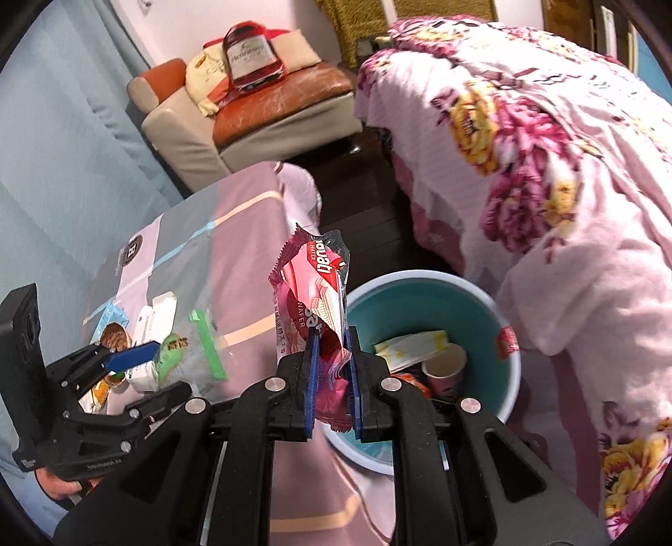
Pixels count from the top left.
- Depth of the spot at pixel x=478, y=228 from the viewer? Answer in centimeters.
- roughly 29.8 cm
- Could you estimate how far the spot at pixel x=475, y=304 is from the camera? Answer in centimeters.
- roughly 26.9 cm
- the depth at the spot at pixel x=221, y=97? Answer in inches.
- roughly 41.3 in
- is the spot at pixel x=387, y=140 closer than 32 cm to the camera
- nope
